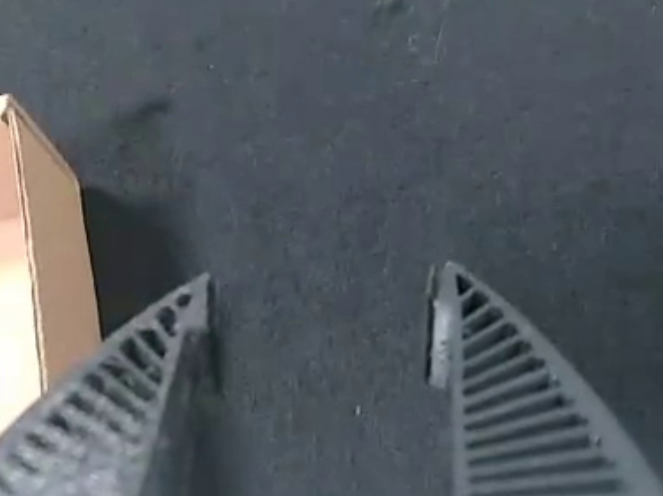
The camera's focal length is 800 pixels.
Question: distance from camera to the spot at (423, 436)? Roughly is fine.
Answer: Approximately 0.21 m.

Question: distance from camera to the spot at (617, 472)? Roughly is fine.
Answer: Approximately 0.09 m.

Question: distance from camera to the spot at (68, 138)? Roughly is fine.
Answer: Approximately 0.26 m.

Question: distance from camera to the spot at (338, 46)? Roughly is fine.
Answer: Approximately 0.27 m.

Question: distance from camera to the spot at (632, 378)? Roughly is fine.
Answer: Approximately 0.21 m.

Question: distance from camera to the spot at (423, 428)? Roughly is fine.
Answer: Approximately 0.21 m.

